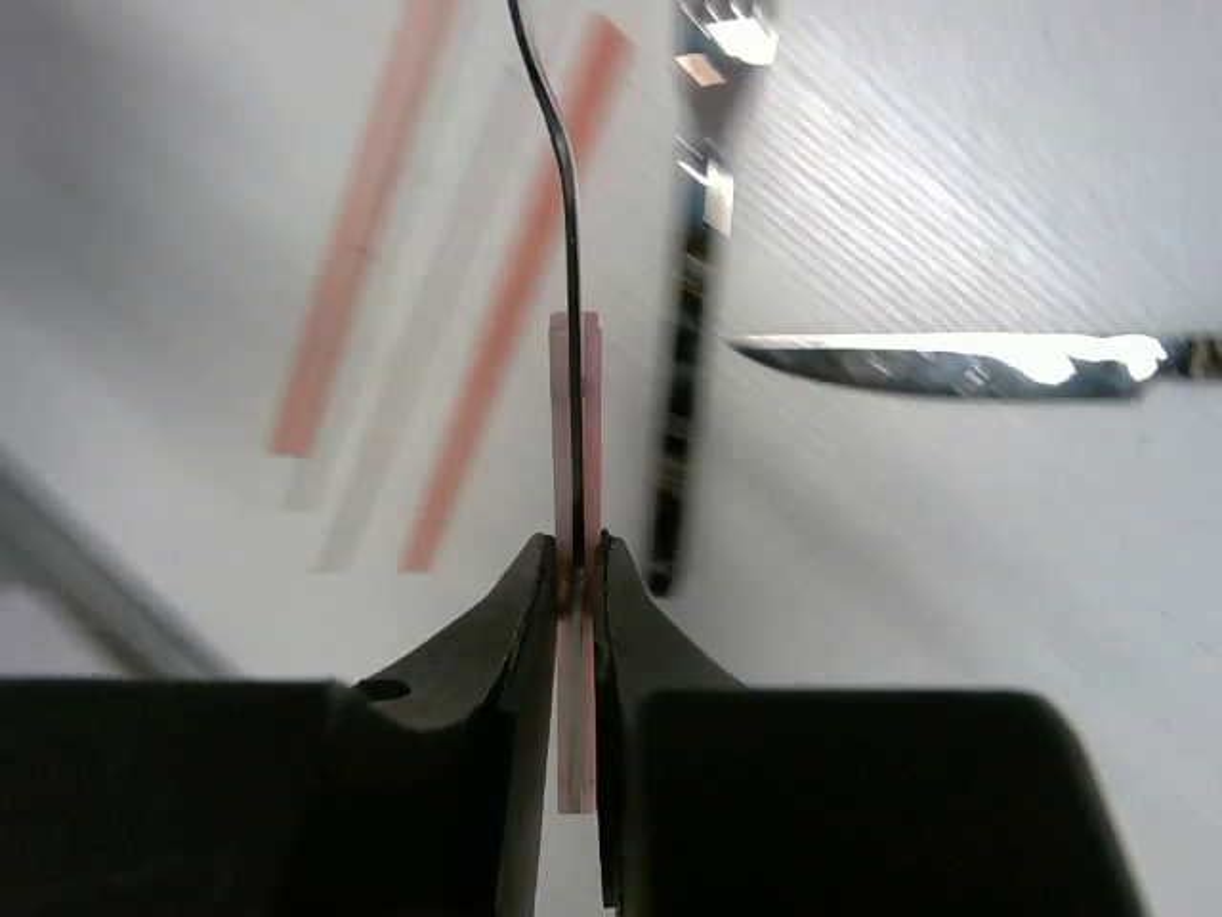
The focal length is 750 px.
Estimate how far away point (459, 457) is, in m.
0.27
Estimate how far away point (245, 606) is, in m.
0.31
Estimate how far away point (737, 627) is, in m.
0.26
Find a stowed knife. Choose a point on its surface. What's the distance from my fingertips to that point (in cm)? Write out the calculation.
Where the fingertips would meet: at (579, 553), depth ≈ 14.9 cm
Stowed knife: at (1024, 367), depth ≈ 22.0 cm
Ahead = object depth − fingertip depth = 22.0 − 14.9 = 7.1 cm
Right of the fingertips ≈ 12.9 cm
Down from the fingertips ≈ -4.7 cm
Total distance = √(ahead² + right² + down²) = √(7.1² + 12.9² + (-4.7)²) = 15.5 cm
